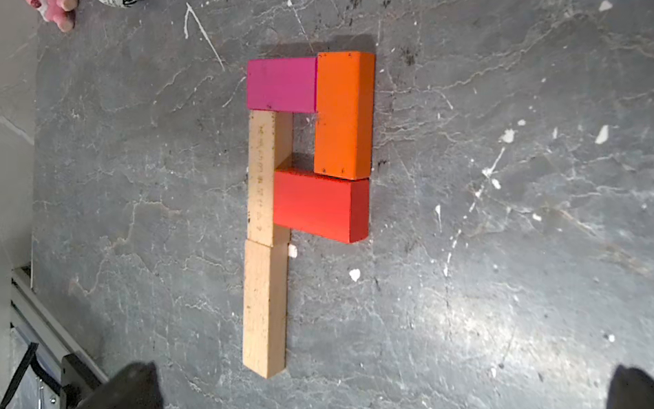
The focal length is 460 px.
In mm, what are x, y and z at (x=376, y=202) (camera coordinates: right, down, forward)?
(27, -2, 243)

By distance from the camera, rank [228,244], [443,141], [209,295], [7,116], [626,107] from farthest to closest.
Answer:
[7,116] → [209,295] → [228,244] → [443,141] → [626,107]

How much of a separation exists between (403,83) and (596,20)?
0.092 metres

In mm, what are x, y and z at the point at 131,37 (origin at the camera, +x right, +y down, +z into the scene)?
(-170, -139, 417)

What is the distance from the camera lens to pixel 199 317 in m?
0.380

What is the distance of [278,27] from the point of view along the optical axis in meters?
0.281

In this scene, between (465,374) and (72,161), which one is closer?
(465,374)

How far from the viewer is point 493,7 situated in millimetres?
182

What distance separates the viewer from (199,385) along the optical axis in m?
0.389

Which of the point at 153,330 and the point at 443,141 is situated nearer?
the point at 443,141

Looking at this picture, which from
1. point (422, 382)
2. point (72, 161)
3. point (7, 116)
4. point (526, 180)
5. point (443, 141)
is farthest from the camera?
point (7, 116)

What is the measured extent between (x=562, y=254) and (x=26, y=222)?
0.735 m

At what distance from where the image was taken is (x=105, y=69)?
1.508 ft

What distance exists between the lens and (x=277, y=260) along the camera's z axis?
293 millimetres

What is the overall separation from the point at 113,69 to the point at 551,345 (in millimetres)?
424

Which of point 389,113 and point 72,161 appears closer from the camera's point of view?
point 389,113

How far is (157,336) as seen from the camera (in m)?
0.432

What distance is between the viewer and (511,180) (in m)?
0.188

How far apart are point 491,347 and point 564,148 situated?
8.8 centimetres

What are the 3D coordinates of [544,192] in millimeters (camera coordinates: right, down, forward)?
(89, -5, 179)

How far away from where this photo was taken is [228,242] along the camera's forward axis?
1.129ft

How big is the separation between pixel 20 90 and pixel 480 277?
0.677 meters

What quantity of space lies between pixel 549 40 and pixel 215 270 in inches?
10.72
